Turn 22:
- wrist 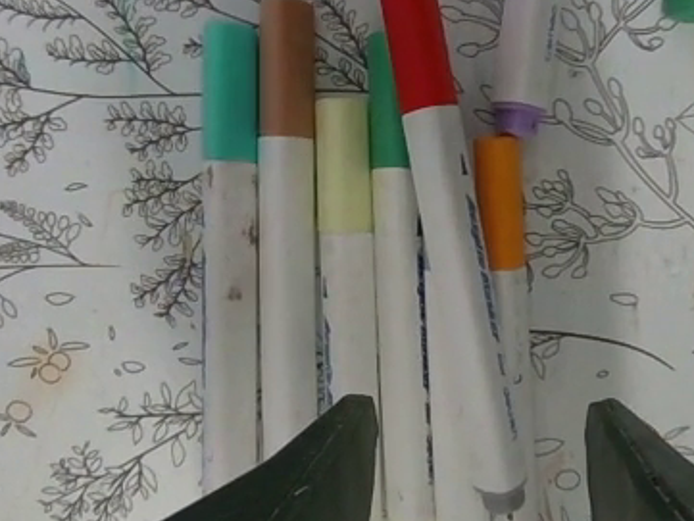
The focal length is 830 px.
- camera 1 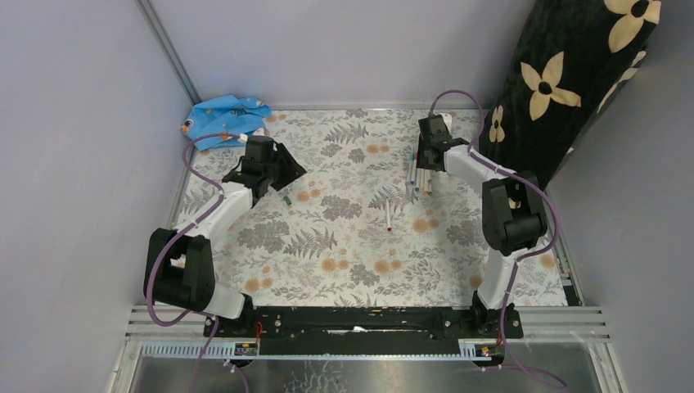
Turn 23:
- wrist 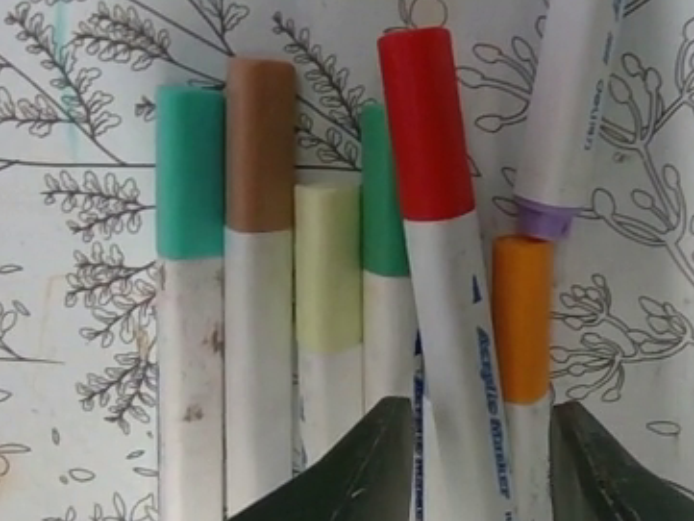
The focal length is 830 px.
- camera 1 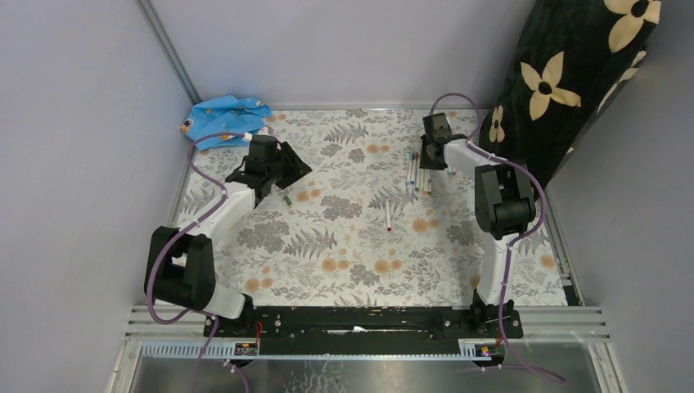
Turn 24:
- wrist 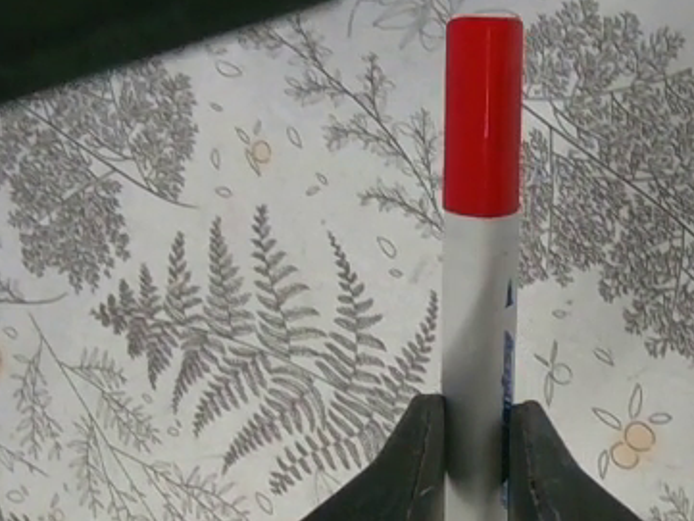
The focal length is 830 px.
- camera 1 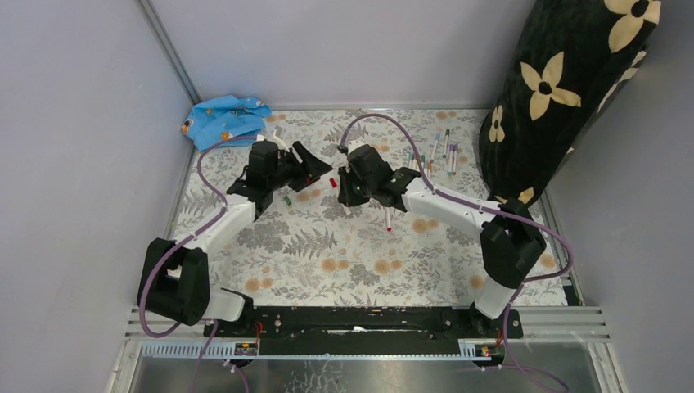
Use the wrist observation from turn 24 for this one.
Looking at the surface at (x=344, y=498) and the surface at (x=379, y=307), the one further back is the surface at (x=379, y=307).
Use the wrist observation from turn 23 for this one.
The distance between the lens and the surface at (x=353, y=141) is 158 millimeters.
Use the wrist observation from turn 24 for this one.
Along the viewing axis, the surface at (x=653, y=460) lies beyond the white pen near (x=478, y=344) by 113 millimeters.
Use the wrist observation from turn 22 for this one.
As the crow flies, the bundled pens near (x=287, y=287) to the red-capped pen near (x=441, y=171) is 44 millimeters.
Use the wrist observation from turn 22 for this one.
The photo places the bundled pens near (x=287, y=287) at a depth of 195 millimeters.
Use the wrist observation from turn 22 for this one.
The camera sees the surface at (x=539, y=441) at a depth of 205 millimeters.
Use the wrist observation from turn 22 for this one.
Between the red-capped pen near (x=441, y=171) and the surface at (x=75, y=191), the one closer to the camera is the red-capped pen near (x=441, y=171).
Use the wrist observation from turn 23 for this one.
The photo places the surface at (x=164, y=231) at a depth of 159 millimeters.
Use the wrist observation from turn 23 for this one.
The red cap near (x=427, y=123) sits 135 millimeters from the camera.
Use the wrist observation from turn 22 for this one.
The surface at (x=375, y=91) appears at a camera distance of 191 millimeters.
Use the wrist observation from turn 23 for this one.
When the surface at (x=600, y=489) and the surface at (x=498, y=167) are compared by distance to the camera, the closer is the surface at (x=600, y=489).
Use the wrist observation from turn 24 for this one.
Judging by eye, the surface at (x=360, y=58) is 286 millimeters from the camera.
